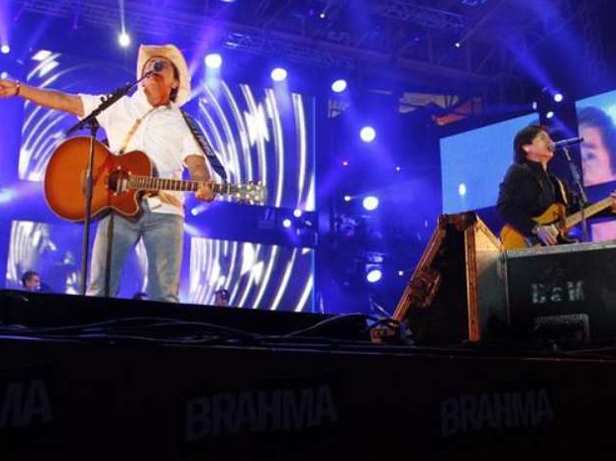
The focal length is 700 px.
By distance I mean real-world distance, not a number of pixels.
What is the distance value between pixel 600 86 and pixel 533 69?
150cm

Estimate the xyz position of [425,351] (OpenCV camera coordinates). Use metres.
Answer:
(0.18, 0.19, 1.08)

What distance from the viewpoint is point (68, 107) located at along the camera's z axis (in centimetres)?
506

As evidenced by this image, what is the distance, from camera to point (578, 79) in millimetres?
10673

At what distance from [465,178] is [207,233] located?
14.3 ft

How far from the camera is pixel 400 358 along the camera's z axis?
0.96 metres

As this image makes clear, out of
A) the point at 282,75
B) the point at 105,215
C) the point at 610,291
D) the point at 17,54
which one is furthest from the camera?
the point at 282,75

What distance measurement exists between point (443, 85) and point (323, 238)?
147 inches

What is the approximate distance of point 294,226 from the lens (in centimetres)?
1133

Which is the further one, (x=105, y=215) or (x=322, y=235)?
(x=322, y=235)

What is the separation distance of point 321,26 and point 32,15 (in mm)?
4239

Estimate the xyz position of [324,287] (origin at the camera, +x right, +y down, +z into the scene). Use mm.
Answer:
(270, 936, 11504)

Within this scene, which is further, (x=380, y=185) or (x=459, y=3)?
(x=380, y=185)

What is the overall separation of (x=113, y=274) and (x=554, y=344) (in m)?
3.38

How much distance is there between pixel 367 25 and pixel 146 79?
21.5 ft

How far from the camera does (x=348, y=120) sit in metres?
12.4

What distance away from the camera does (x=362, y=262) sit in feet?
38.8

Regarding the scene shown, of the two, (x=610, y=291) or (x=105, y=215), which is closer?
(x=610, y=291)

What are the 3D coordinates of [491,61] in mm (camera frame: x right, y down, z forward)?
(3278, -3012, 12359)

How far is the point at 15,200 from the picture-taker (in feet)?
30.9

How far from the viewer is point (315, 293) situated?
448 inches

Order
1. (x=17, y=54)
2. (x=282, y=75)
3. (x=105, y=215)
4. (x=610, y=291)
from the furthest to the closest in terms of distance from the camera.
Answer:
1. (x=282, y=75)
2. (x=17, y=54)
3. (x=105, y=215)
4. (x=610, y=291)

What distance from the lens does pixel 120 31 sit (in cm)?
1038
